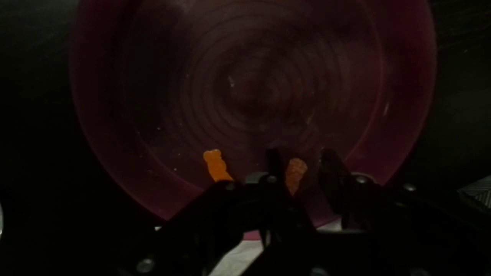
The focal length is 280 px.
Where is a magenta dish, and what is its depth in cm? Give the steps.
Location: (410, 80)
Edge pixels: (76, 113), (427, 113)
Size in pixels = 427 - 76 = 351 px
Real size ≈ 20.2 cm
Distance = focal length × real size / size in pixels = 280 × 20.2 / 351 = 16.1 cm
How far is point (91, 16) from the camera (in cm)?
14.5
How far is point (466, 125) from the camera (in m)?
0.179
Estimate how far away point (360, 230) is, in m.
0.103
